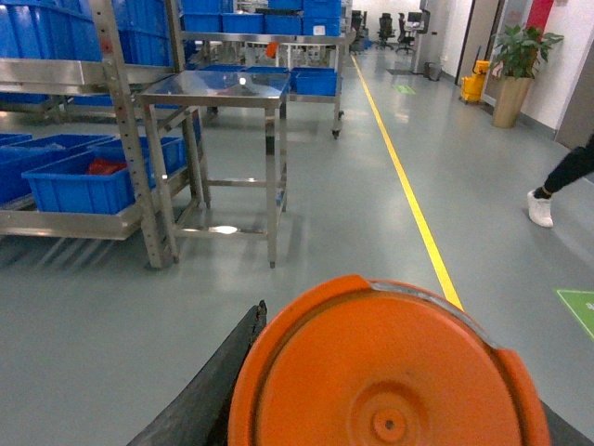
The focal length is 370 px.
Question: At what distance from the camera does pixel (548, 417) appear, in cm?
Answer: I'd say 6.5 cm.

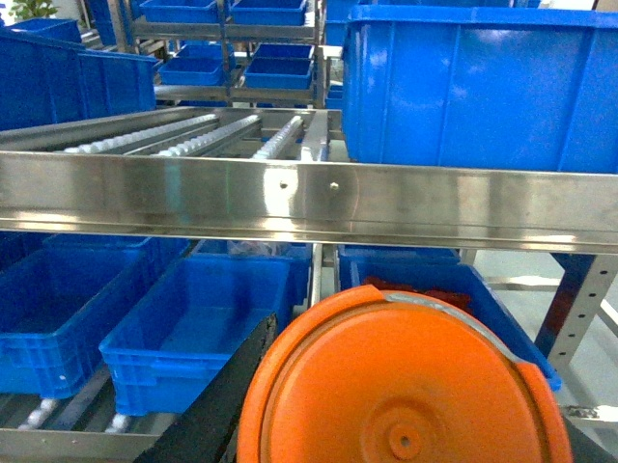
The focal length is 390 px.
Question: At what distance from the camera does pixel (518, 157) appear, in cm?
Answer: I'd say 43.5 cm.

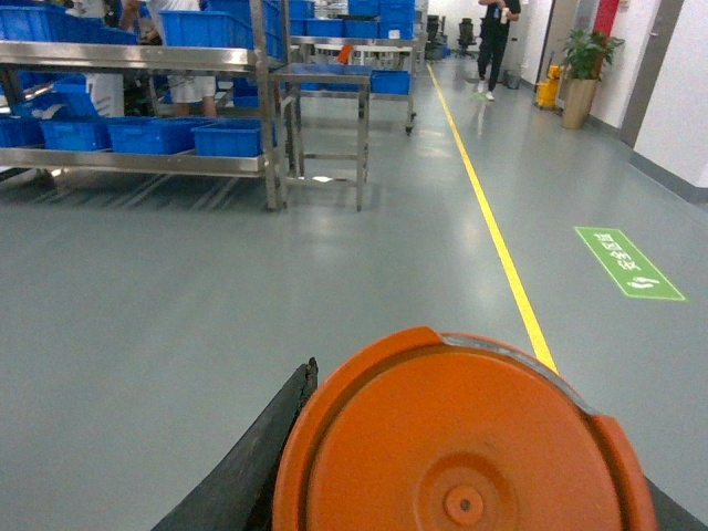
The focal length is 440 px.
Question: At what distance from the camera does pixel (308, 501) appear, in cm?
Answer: I'd say 6.4 cm.

